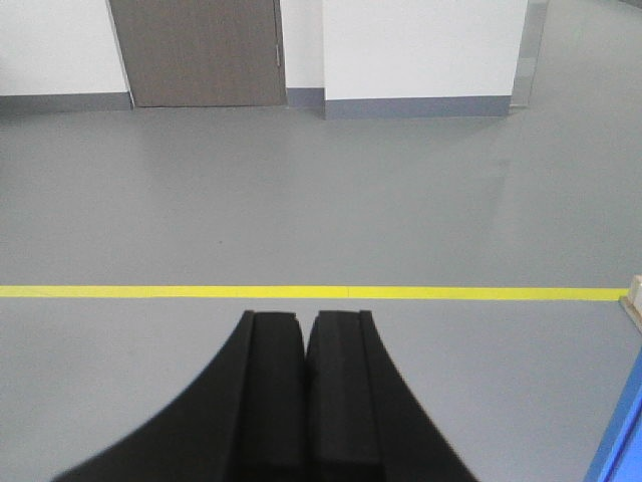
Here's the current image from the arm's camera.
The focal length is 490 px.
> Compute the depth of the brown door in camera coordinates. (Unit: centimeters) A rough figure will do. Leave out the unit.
283
